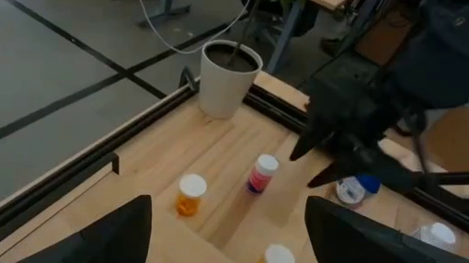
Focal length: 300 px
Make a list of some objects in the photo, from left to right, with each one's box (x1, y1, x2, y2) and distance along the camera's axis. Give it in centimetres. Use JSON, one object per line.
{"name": "white plant pot", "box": [199, 40, 263, 119], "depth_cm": 64.6}
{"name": "clear bottle with white cap", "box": [246, 154, 279, 194], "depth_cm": 54.6}
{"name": "clear bottle with white cap", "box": [413, 223, 457, 253], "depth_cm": 50.0}

